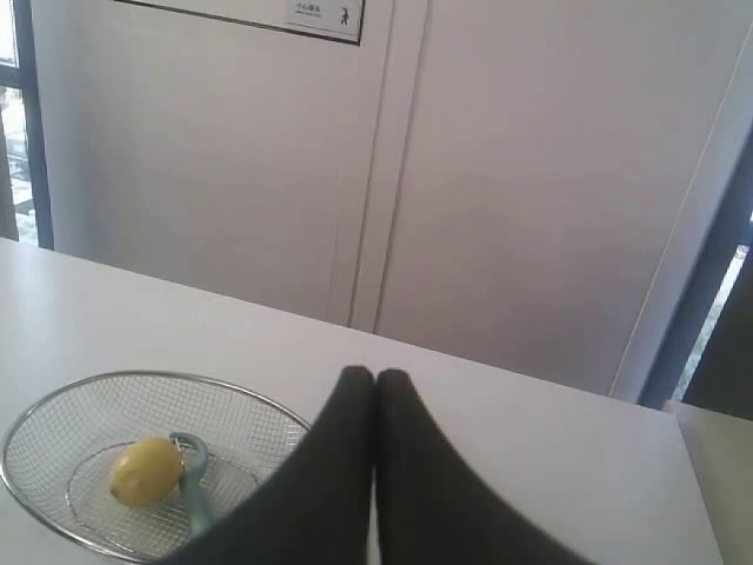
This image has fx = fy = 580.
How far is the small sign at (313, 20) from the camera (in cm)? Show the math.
True span: about 13.4 cm
Edge pixels: (287, 20), (360, 20)
Apparent span = 360 - 287 = 73 px
Distance from the camera = focal length * true span / apparent span = 580 * 13.4 / 73 = 106.5 cm
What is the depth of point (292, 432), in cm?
60.3
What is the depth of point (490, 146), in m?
1.011
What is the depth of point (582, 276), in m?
1.043
